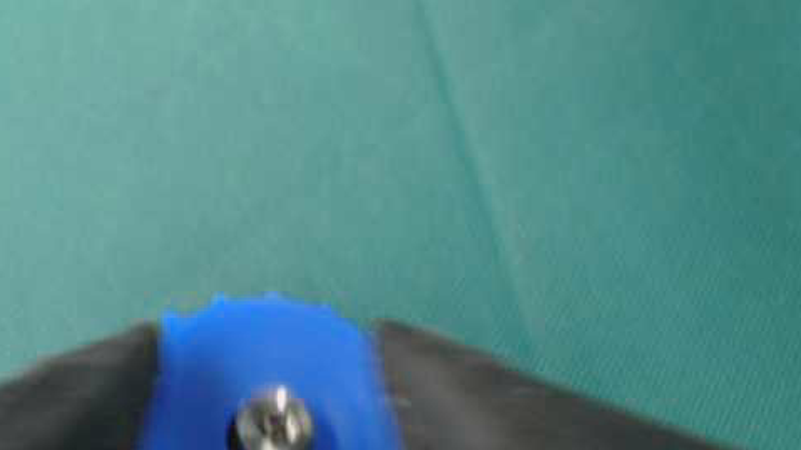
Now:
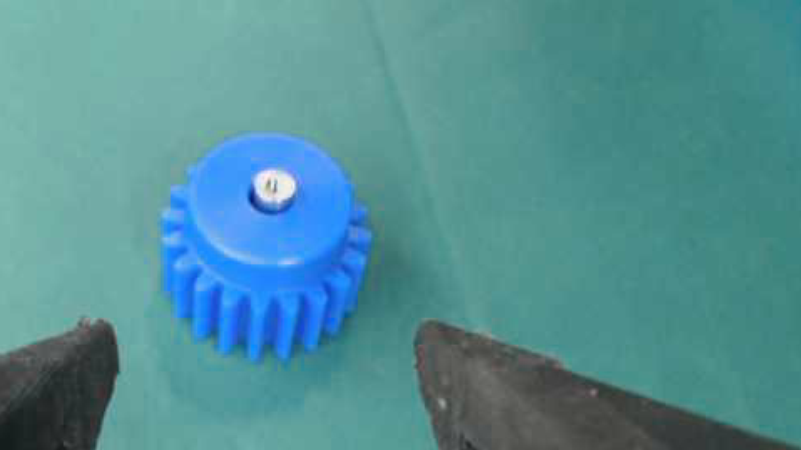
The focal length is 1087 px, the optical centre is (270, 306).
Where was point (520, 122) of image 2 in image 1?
[661, 200]
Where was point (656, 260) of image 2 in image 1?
out of view
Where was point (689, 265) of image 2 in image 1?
out of view
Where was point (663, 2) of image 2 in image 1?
out of view
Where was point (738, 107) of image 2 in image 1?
out of view
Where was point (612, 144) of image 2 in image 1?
out of view
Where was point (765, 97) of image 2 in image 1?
out of view
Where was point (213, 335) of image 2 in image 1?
out of view
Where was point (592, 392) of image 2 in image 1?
on the gripper
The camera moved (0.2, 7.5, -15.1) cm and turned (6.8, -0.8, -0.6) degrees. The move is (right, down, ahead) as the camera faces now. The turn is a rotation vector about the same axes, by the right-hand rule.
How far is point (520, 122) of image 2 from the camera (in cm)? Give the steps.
Same point in image 1: (661, 200)
Lens distortion: small
Corrected for the turn = (661, 200) rotated by (-6.8, 0.8, 0.6) degrees = (677, 333)
Parallax in y = 333 − 122 = 211 px
Pixels from centre = 333 − 306 = 27 px
Depth = (focal length × move down − pixels from centre × move ahead) ÷ parallax = (1087 × 7.5 − 27 × (-15.1)) ÷ 211 = (8152.5 − (-407.7)) ÷ 211 = 8560.2 ÷ 211 = 40.6 cm
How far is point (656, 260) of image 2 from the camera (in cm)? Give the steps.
Same point in image 1: out of view, so can't triangulate
Depth by eye ≈ 37.6 cm
